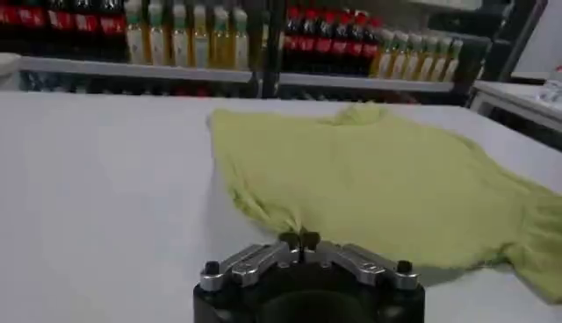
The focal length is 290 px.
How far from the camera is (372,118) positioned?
24.99 inches

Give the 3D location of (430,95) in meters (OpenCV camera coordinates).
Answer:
(0.802, -0.377, 1.552)

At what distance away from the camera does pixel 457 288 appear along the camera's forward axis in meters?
0.282

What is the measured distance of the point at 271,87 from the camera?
108.1 cm

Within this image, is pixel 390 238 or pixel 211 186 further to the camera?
pixel 211 186

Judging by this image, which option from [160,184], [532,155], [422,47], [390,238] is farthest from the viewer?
[422,47]

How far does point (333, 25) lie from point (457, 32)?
0.691 meters

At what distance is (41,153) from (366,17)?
3.969ft

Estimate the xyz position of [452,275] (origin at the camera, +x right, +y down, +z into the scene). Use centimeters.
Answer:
(17.6, 11.3, 29.5)

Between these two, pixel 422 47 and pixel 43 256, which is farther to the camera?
pixel 422 47

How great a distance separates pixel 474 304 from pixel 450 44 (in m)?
1.381

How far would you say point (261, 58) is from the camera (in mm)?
1032

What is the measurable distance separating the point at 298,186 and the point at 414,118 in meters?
0.467

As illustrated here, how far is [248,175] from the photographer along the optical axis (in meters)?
0.387

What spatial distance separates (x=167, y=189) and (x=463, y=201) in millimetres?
402

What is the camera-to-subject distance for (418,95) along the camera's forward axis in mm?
1603

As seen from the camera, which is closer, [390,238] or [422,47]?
[390,238]

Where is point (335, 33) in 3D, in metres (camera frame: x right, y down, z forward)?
(0.214, -0.530, 1.163)

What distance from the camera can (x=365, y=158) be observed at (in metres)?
0.484

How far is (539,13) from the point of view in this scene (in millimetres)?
2052

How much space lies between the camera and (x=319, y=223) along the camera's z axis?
32.8 cm

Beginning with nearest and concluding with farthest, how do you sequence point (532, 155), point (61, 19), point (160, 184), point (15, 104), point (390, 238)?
point (390, 238) < point (160, 184) < point (15, 104) < point (532, 155) < point (61, 19)

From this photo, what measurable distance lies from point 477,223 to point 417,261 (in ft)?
0.430
